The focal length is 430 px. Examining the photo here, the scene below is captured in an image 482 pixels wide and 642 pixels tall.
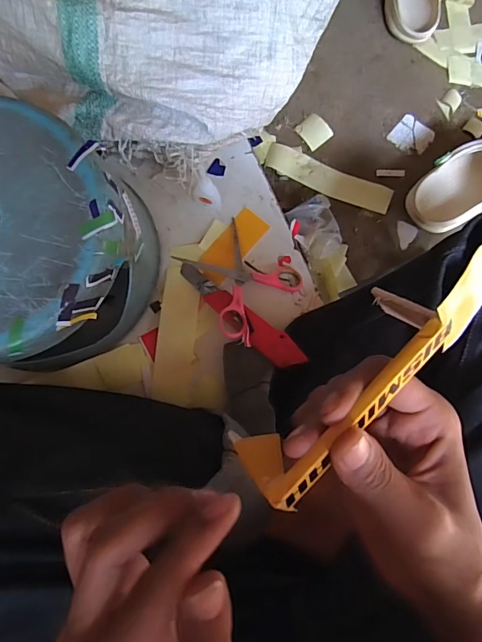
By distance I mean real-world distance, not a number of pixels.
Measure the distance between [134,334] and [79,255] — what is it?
172 millimetres

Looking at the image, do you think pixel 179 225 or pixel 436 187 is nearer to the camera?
pixel 179 225

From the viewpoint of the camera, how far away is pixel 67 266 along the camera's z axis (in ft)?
1.160

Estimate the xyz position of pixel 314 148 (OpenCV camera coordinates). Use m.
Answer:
(0.115, -0.271, 0.647)

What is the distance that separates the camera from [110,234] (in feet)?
1.207

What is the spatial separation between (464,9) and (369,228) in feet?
1.527

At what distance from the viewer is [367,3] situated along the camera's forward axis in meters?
0.687

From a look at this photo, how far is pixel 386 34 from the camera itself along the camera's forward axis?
0.679 metres

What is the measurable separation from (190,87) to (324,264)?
306mm

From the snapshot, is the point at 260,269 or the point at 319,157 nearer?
the point at 260,269

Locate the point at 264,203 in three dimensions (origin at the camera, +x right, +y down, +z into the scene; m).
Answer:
(0.029, -0.147, 0.525)

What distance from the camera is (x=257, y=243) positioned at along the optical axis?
1.704 feet

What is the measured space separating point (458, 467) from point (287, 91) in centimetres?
44.0

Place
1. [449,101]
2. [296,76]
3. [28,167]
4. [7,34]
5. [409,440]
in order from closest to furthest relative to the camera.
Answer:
[409,440]
[28,167]
[7,34]
[296,76]
[449,101]

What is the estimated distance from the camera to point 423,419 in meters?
0.216

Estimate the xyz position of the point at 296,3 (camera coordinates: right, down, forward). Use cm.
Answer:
(6.0, -34.2, 43.5)

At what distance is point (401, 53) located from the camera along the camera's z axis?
0.678m

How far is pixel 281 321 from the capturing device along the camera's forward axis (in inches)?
19.94

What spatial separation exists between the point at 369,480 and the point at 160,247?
392 millimetres

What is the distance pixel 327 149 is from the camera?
0.646 metres

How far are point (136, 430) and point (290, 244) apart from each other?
274mm

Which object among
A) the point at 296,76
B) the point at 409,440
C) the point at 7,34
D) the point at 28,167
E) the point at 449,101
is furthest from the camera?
the point at 449,101

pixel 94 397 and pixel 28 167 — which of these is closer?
pixel 28 167
